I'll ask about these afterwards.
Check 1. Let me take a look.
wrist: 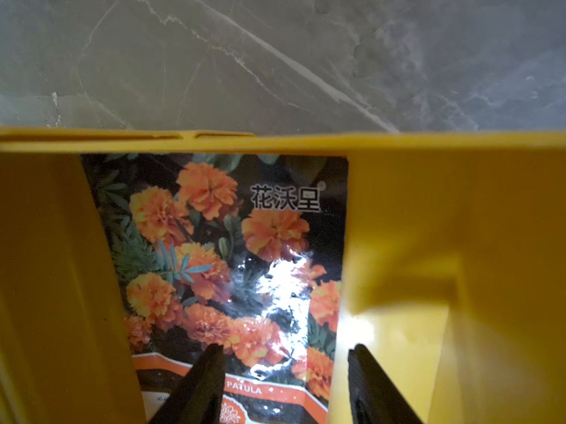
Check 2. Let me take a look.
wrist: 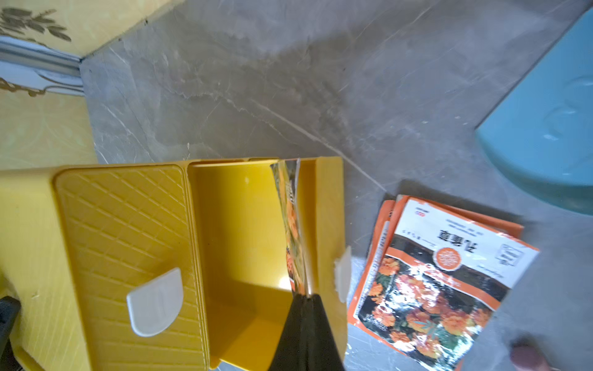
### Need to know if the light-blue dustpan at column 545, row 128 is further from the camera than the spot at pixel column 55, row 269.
yes

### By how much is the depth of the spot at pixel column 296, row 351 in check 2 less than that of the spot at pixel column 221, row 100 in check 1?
117 mm

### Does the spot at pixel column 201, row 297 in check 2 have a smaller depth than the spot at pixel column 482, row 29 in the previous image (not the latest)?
no

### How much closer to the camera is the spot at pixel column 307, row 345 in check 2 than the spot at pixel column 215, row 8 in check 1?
100 mm

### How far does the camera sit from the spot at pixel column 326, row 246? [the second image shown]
160 mm

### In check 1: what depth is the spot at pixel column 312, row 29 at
153 mm

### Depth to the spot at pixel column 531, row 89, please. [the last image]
185 mm

